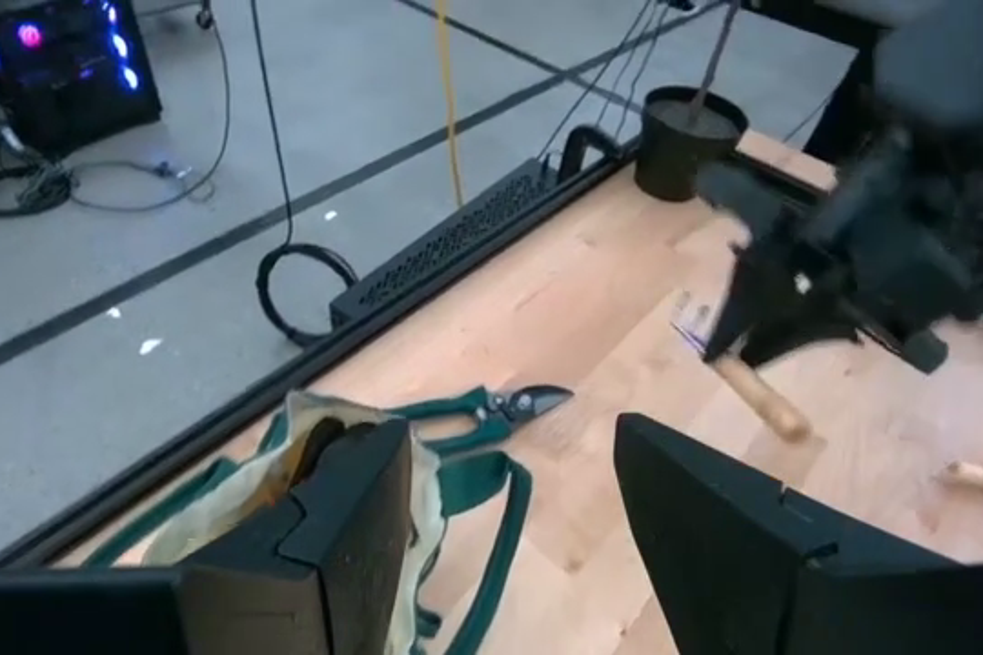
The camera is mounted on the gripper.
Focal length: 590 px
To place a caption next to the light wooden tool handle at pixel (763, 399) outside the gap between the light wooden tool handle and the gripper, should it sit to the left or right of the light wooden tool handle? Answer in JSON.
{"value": "right"}
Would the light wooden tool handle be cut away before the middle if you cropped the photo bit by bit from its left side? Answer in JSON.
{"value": "no"}
